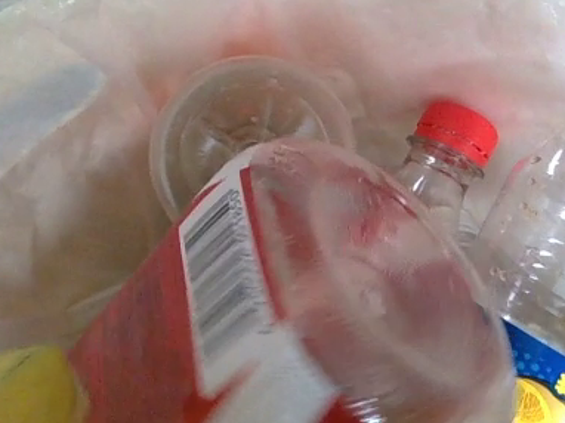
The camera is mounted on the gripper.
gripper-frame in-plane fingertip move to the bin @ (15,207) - left: 11 cm, down: 2 cm
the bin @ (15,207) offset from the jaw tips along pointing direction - 9 cm
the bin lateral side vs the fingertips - left
